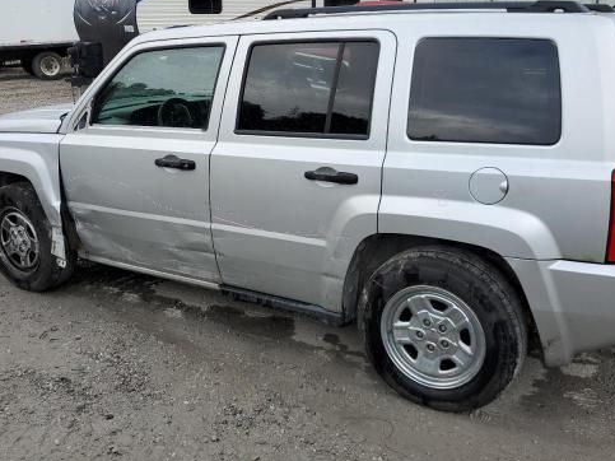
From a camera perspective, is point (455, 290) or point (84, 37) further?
point (84, 37)

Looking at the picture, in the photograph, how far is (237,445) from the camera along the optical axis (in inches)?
120

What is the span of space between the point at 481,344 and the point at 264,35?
1862 mm

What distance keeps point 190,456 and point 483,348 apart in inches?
53.4

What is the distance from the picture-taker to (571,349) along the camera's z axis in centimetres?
291

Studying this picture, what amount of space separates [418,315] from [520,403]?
688mm

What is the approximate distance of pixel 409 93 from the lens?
3.02 m

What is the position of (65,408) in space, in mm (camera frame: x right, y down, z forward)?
(-1173, 861, 3345)

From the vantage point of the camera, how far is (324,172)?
318 centimetres

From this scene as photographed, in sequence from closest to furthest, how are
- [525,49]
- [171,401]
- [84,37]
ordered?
1. [525,49]
2. [171,401]
3. [84,37]

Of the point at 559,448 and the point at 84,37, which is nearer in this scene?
the point at 559,448

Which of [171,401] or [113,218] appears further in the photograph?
[113,218]

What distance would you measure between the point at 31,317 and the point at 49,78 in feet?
52.7

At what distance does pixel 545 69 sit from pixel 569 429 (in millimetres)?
1599

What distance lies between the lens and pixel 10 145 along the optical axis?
4.48 metres

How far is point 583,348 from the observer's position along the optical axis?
2.90 meters

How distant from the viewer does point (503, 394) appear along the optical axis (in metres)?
3.37

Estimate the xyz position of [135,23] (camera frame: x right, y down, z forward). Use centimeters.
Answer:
(-318, -383, 1254)

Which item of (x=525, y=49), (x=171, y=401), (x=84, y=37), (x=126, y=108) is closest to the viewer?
(x=525, y=49)

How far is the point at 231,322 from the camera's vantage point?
4.20m

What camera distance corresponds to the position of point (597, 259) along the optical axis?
106 inches

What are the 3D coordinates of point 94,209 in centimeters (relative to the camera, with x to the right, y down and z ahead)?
(-130, -13, 417)

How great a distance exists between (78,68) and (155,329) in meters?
10.6
